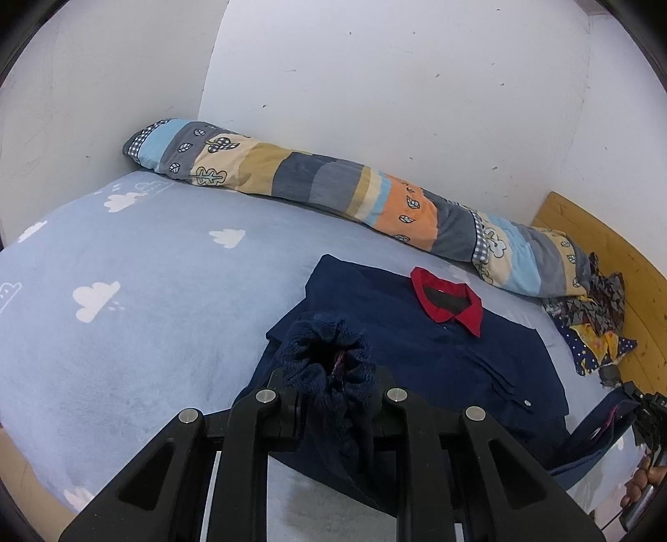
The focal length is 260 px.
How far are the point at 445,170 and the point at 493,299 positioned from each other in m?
0.761

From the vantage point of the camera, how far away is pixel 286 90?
93.5 centimetres

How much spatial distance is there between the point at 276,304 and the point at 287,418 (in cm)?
32.3

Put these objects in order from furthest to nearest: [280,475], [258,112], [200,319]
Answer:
[258,112]
[200,319]
[280,475]

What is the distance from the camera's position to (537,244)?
703 millimetres

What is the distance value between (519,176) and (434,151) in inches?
20.55

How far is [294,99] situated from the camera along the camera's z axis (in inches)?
37.78

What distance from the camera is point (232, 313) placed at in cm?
34.5

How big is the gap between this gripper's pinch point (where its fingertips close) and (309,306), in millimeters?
240

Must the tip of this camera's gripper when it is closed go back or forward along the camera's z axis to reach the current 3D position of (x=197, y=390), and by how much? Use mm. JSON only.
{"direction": "forward", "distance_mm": 104}

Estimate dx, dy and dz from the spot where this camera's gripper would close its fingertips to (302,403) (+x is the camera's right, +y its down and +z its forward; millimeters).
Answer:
(-10, 7, -51)

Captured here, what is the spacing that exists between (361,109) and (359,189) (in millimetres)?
595

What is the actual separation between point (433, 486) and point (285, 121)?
4.207 ft

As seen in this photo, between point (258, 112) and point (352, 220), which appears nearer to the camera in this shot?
point (352, 220)

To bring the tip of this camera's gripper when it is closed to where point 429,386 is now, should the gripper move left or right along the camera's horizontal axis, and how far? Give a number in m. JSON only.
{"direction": "right", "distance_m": 0.129}

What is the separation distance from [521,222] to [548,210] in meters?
0.193

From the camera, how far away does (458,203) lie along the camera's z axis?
110.0 cm

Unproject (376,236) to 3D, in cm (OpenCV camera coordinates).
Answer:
(12.5, -12.0, 70.6)

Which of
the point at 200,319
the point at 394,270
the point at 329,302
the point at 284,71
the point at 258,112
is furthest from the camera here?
the point at 258,112

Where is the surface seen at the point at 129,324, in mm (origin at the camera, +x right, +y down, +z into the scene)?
(-272, 60, 263)

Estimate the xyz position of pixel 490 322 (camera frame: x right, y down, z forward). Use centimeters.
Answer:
(34.8, 9.5, 48.4)

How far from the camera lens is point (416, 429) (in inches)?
2.29

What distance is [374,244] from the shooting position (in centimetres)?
65.7

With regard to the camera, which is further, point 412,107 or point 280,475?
point 412,107

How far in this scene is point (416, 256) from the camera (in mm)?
680

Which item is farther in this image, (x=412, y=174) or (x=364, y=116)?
(x=412, y=174)

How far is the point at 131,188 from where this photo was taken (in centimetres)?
57.4
